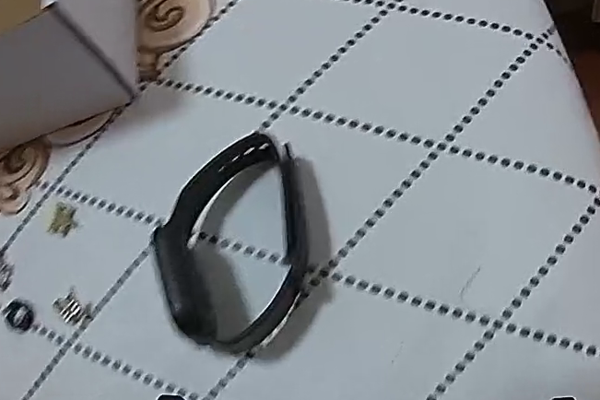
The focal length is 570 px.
Can you tell me if the black wristband watch is too wide for a gripper that opens to 22 mm? Answer yes or no. Answer: yes
left or right: which way must the black wristband watch shift to be centred horizontally in the frame? Answer: right
